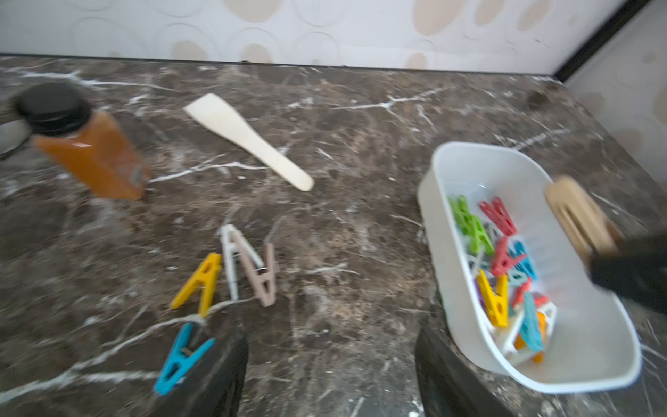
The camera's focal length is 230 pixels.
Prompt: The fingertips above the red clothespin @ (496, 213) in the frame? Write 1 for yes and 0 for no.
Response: 0

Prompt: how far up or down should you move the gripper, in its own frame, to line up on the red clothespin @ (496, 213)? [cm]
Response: down: 6.6 centimetres

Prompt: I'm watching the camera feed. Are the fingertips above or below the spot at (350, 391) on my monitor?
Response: above

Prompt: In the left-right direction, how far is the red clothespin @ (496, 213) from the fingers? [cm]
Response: right: 23.2 centimetres

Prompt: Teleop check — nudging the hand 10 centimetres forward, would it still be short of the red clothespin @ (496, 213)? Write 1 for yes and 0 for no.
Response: 1

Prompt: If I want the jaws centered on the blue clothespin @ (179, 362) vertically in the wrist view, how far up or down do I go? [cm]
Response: down: 11.1 centimetres

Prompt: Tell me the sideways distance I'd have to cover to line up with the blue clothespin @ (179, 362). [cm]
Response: left: 12.8 centimetres

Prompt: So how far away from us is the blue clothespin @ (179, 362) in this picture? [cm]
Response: around 19.8 centimetres

